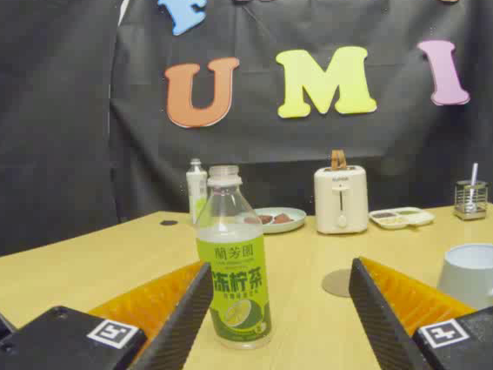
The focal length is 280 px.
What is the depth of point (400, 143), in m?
0.854
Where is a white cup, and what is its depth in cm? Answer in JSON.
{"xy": [478, 275], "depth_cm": 19.2}
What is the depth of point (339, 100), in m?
0.908
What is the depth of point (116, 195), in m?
0.924
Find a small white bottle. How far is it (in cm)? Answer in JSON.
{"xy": [196, 189], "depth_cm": 70.8}
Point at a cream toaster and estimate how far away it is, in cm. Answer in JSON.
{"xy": [341, 200], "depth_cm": 60.2}
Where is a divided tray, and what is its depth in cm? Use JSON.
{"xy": [402, 217], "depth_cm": 62.6}
